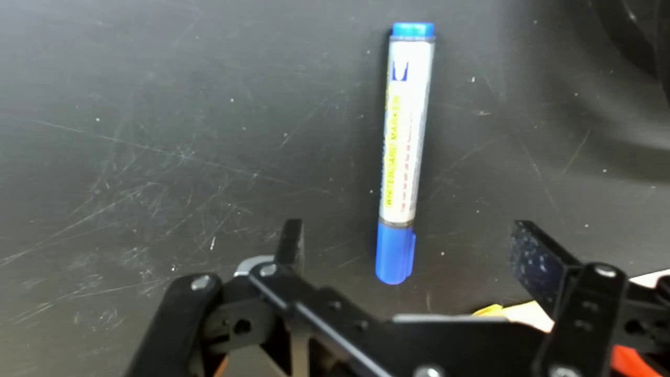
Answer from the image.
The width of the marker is 18 mm.
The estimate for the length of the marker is 128 mm.
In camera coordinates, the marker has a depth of 170 mm.
